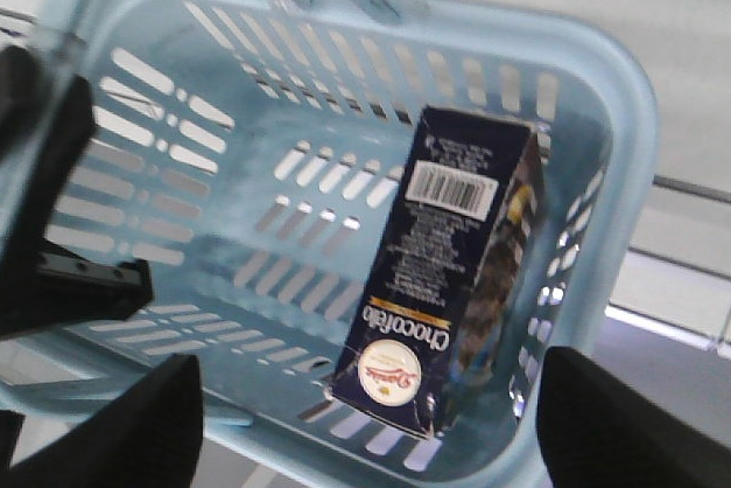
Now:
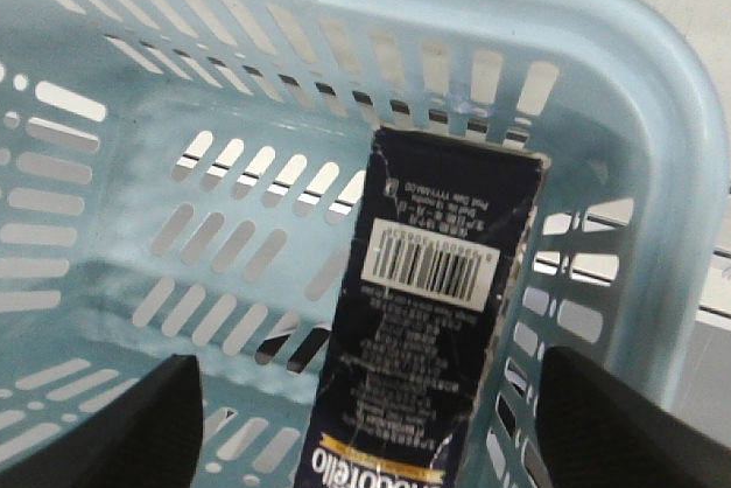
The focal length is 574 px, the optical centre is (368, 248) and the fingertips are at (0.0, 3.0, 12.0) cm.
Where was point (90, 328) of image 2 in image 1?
[201, 285]
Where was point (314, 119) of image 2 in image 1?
[388, 132]
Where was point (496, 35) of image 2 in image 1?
[511, 53]
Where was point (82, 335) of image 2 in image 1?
[195, 289]
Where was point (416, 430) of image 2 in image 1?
[433, 292]
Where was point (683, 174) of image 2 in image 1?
[627, 147]
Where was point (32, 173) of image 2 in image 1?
[178, 160]
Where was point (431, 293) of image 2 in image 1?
[450, 206]
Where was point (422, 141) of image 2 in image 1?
[452, 115]
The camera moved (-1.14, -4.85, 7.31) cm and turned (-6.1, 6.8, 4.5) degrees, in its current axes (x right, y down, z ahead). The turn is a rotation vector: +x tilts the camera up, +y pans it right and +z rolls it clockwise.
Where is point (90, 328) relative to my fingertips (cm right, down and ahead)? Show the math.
Match in image 1: (201, 285)
Lens distortion: small
With the camera's turn undone = (201, 285) rotated by (6.1, -6.8, -4.5) degrees = (126, 240)
Disparity in y = 240 - 328 = -88 px
Pixels from centre = 240 - 248 = -8 px
Depth = (focal length · move down - pixels from centre · move ahead) / disparity = (574 · (-4.85) - (-8) · 7.31) / (-88) = (-2783.9 - (-58.48)) / (-88) = -2725.42 / (-88) = 31.0 cm
Right of the camera = (x - centre x) · depth / focal length = (90 - 368) · 31.0 / 574 = -15.0 cm
Down from the camera = (y - centre y) · depth / focal length = (328 - 248) · 31.0 / 574 = 4.3 cm
From the fingertips = (right, down, depth) - fingertips = (-15.0, 4.3, 31.0) - (0.0, 3.0, 12.0) = (-15.0, 1.3, 19.0) cm
Would closing now pinch that exact spot? no
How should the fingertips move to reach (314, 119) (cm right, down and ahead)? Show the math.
Match in image 1: (388, 132)
Lens distortion: small
With the camera's turn undone = (388, 132) rotated by (6.1, -6.8, -4.5) degrees = (307, 68)
Disparity in y = 68 - 119 = -51 px
Pixels from centre = 68 - 248 = -180 px
Depth = (focal length · move down - pixels from centre · move ahead) / disparity = (574 · (-4.85) - (-180) · 7.31) / (-51) = (-2783.9 - (-1315.8)) / (-51) = -1468.1 / (-51) = 28.8 cm
Right of the camera = (x - centre x) · depth / focal length = (314 - 368) · 28.8 / 574 = -2.7 cm
Down from the camera = (y - centre y) · depth / focal length = (119 - 248) · 28.8 / 574 = -6.5 cm
From the fingertips = (right, down, depth) - fingertips = (-2.7, -6.5, 28.8) - (0.0, 3.0, 12.0) = (-2.7, -9.5, 16.8) cm
Would closing now pinch that exact spot? no
